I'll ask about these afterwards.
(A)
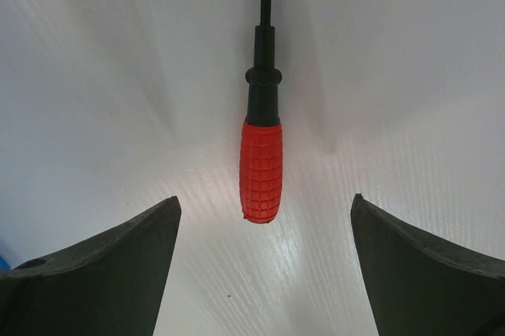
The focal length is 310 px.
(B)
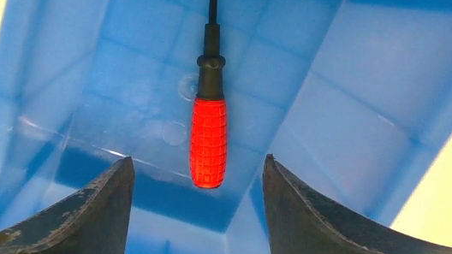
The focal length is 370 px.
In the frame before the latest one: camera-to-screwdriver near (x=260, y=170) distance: 14.9 cm
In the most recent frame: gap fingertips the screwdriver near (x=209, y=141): 7.6 cm
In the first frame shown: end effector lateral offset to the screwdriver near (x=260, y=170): left 0.2 cm
